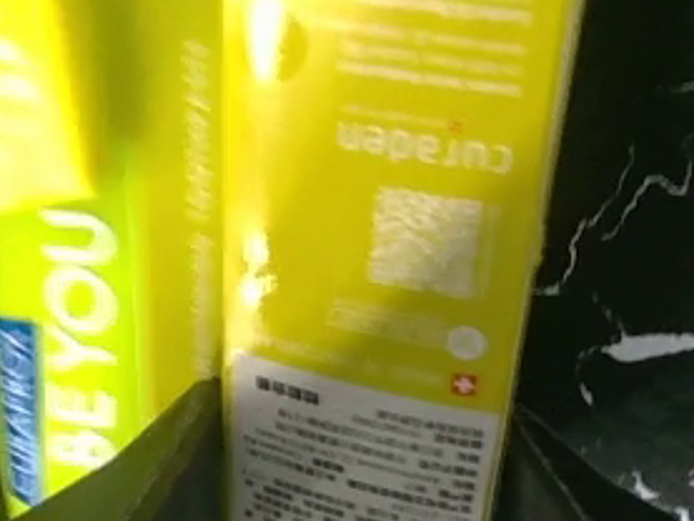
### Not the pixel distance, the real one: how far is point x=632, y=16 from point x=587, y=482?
2.3in

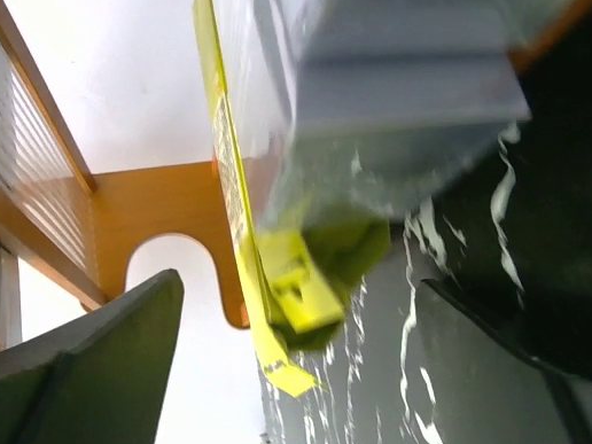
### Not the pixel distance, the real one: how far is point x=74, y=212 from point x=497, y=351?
14.8in

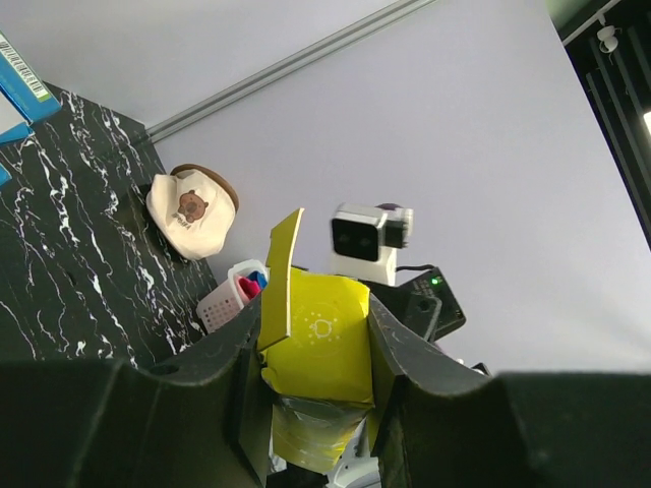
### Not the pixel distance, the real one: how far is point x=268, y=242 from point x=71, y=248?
19.3in

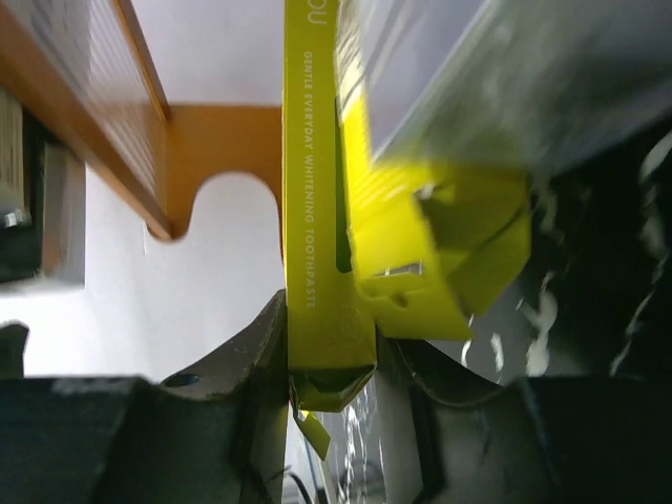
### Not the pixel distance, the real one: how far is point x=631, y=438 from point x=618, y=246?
3.1in

